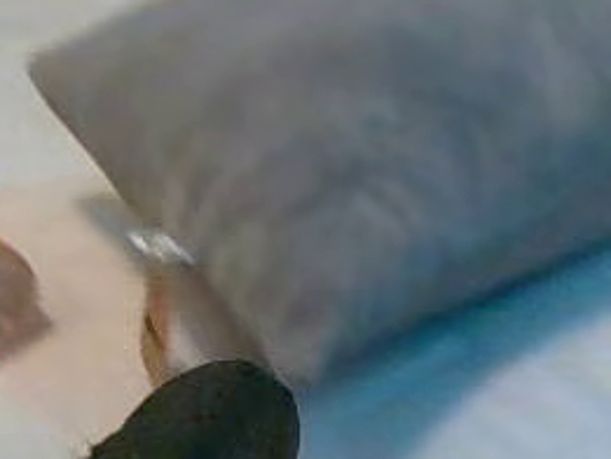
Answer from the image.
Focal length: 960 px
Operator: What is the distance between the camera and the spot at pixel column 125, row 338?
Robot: About 469 mm.
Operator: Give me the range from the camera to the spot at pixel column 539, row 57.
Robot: About 397 mm.
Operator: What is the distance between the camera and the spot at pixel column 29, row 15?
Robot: About 911 mm.
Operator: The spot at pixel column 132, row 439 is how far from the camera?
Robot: About 83 mm.
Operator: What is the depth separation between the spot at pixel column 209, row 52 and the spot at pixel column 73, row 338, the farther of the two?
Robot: About 65 mm.
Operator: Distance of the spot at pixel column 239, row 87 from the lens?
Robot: About 384 mm.
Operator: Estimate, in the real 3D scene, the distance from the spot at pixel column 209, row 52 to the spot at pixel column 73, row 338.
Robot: About 155 mm.
